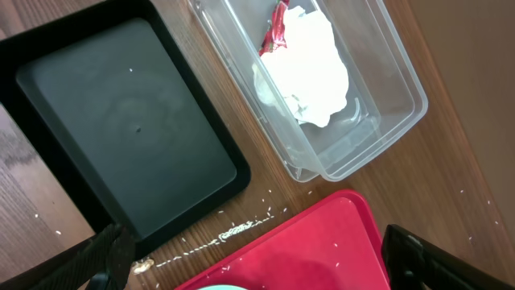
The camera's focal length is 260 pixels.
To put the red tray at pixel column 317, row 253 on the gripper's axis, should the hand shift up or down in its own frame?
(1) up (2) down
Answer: 2
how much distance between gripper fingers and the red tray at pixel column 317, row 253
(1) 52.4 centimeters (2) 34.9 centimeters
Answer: 2
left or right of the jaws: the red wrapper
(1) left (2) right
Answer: 2
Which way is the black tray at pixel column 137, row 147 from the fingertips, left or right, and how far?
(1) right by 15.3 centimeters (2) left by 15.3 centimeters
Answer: 2
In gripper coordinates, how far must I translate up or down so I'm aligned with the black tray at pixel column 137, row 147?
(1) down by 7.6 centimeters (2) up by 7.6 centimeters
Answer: 1
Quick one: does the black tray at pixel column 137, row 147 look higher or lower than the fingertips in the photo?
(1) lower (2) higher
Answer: 2
